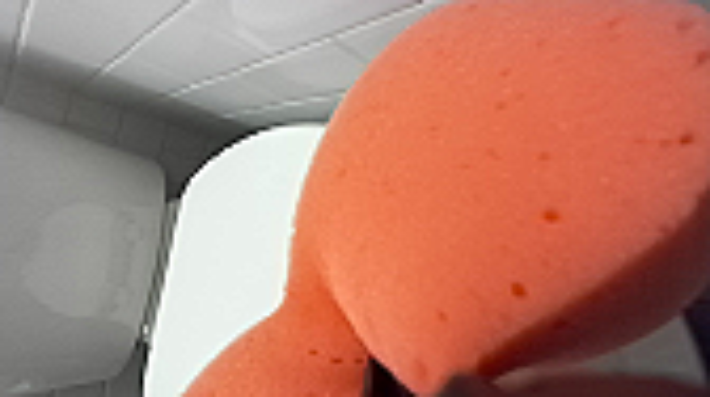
**Question:** From where the camera is, is point (52, 339) the more distant one compared to point (111, 171)? (yes/no)
**Answer:** No.

**Question:** What's the depth of point (52, 318) in this frame, in millimeters?
**Answer:** 419 millimeters.

**Question:** Which one is deeper in the image, point (120, 73) or point (213, 221)?
**Answer:** Point (120, 73).

